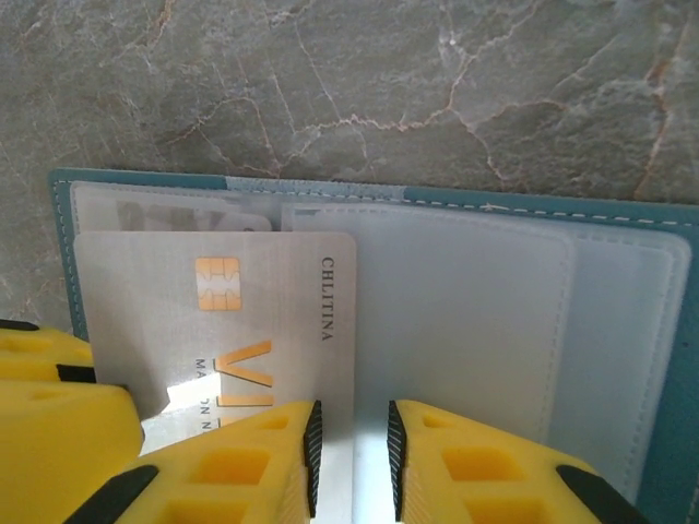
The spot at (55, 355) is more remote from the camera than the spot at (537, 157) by 0.8 inches.
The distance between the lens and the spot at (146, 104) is 4.2 inches.
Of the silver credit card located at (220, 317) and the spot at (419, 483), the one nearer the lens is the spot at (419, 483).
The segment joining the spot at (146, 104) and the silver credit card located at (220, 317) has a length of 2.4 inches.
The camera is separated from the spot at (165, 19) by 3.9 inches.
